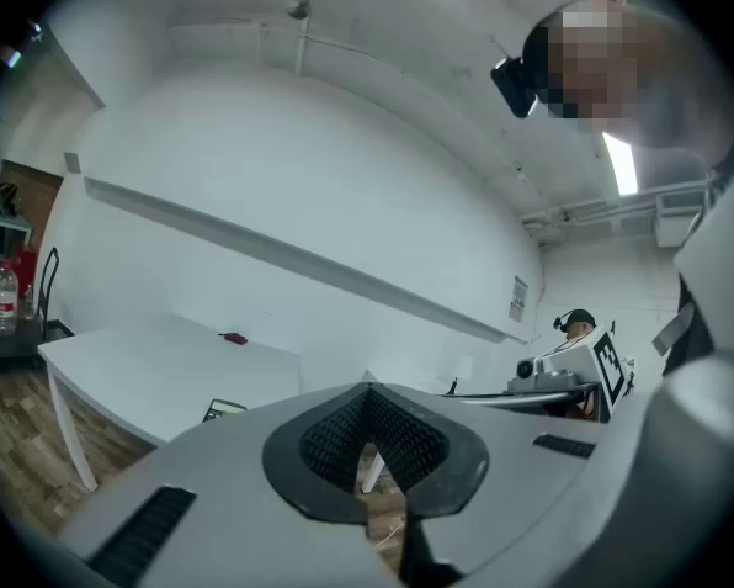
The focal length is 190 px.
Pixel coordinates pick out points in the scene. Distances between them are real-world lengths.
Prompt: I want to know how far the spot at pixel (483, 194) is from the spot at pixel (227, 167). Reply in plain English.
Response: About 222.5 cm.

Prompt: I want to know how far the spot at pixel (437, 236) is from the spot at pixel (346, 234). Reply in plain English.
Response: About 74.2 cm.

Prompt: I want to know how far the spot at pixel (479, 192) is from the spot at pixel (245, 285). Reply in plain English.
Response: About 222.1 cm.

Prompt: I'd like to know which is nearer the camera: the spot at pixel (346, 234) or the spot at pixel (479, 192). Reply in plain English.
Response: Looks like the spot at pixel (346, 234).

